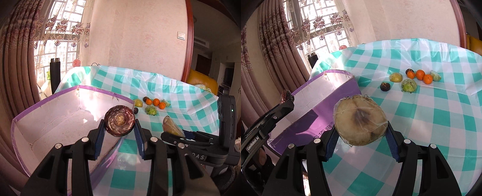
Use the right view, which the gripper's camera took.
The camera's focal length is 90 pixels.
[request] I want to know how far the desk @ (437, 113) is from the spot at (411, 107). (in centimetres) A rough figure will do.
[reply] 8 cm
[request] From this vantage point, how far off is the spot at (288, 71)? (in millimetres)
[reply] 642 mm
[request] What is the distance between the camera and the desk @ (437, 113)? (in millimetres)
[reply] 195 mm
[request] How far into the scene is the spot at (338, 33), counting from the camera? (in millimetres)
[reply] 976 mm
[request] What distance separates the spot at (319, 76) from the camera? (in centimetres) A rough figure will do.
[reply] 39 cm
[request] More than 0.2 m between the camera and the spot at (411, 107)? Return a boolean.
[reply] True
